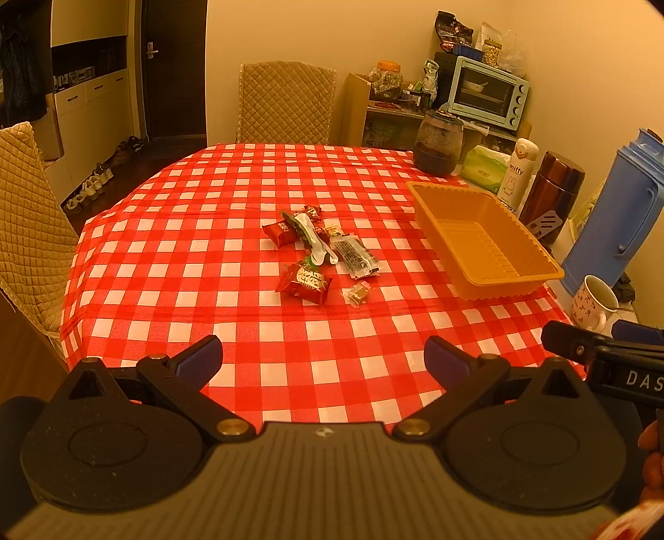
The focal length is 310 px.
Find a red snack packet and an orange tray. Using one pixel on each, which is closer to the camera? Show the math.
Red snack packet: at (303, 280), depth ≈ 38.0 cm
Orange tray: at (489, 256), depth ≈ 51.5 cm
Comparison: 38.0 < 51.5
Closer to the camera: red snack packet
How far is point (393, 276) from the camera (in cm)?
44.4
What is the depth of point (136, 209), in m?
0.506
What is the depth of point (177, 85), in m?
2.512
